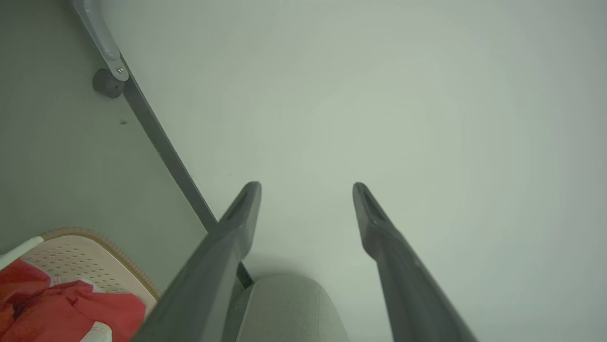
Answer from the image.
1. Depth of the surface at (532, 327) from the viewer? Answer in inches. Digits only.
30.5
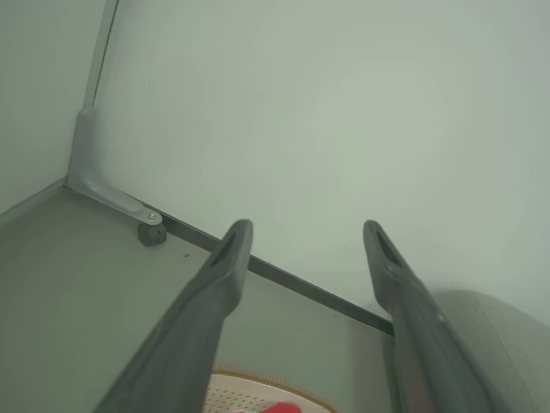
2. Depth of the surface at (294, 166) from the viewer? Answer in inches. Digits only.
24.2
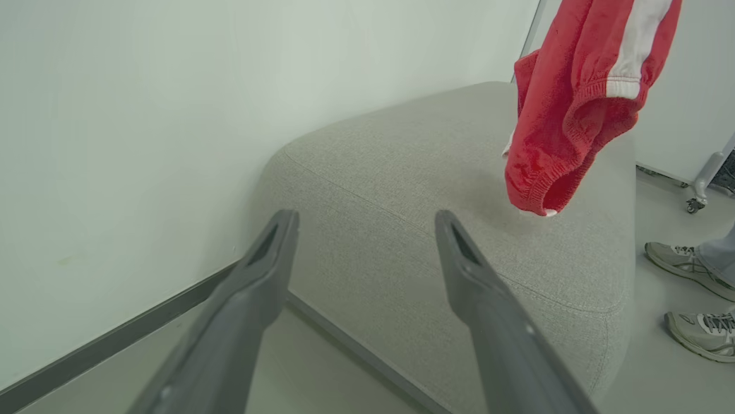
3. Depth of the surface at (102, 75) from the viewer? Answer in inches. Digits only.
14.6
